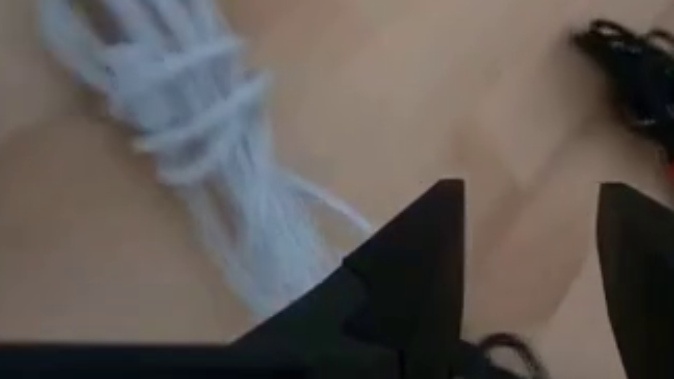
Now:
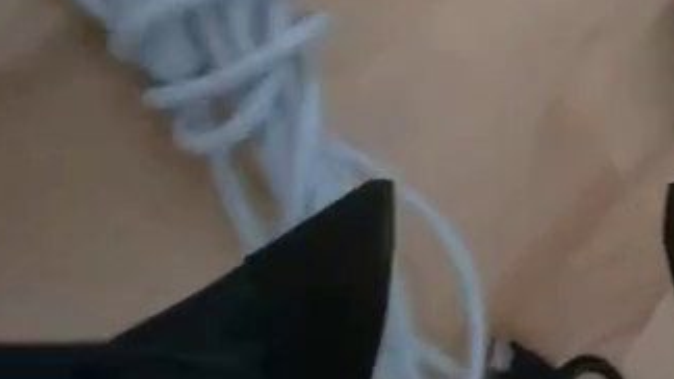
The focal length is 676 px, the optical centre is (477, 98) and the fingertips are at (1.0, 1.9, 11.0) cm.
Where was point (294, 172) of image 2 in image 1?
[253, 196]
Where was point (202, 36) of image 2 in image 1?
[178, 96]
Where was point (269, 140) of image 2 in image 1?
[231, 172]
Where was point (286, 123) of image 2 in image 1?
[247, 158]
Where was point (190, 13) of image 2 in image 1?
[169, 80]
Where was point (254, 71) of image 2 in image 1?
[219, 120]
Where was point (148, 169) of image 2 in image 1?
[136, 200]
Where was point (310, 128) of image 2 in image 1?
[264, 160]
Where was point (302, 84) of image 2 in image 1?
[256, 126]
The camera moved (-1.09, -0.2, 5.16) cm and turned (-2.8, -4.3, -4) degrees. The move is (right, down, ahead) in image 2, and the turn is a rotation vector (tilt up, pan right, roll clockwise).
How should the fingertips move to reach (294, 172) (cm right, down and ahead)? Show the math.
Same point in image 1: (253, 196)
Lens distortion: small
Without the rotation = (253, 196) rotated by (2.8, 4.3, 4) degrees = (304, 147)
Parallax in y = 147 - 172 = -25 px
Pixels from centre = 147 - 98 = 49 px
Depth = (focal length × move down - pixels from centre × move ahead) / parallax = (676 × (-0.2) - 49 × 5.16) / (-25) = (-135.2 - 252.84) / (-25) = -388.04 / (-25) = 15.5 cm
Right of the camera = (x - centre x) × depth / focal length = (294 - 477) × 15.5 / 676 = -4.2 cm
Down from the camera = (y - centre y) × depth / focal length = (172 - 98) × 15.5 / 676 = 1.7 cm
Offset = (right, down, depth) - fingertips = (-4.2, 1.7, 15.5) - (1.0, 1.9, 11.0) = (-5.2, -0.2, 4.5) cm
Between the fingers? no
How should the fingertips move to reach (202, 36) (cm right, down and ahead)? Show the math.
Same point in image 1: (178, 96)
Lens distortion: small
Without the rotation = (178, 96) rotated by (2.8, 4.3, 4) degrees = (238, 45)
Parallax in x = 238 - 202 = 36 px
Pixels from centre = 238 - 477 = -239 px
Depth = (focal length × move right - pixels from centre × move ahead) / parallax = (676 × (-1.09) - (-239) × 5.16) / 36 = (-736.84 - (-1233.24)) / 36 = 496.4 / 36 = 13.8 cm
Right of the camera = (x - centre x) × depth / focal length = (202 - 477) × 13.8 / 676 = -5.6 cm
Down from the camera = (y - centre y) × depth / focal length = (36 - 98) × 13.8 / 676 = -1.3 cm
Offset = (right, down, depth) - fingertips = (-5.6, -1.3, 13.8) - (1.0, 1.9, 11.0) = (-6.6, -3.2, 2.8) cm
Between the fingers? no
